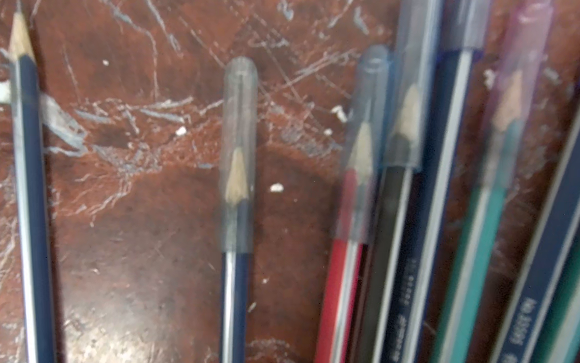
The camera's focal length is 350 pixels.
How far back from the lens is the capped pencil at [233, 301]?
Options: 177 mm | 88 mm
88 mm

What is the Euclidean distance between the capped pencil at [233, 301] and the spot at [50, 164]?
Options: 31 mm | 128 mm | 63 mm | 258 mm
63 mm

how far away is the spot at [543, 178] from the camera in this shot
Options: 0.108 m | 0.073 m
0.108 m

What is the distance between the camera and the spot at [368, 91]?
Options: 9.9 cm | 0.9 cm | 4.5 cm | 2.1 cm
9.9 cm

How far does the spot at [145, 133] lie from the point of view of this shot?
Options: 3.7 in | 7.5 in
3.7 in

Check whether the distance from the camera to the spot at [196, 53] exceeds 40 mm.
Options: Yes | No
Yes

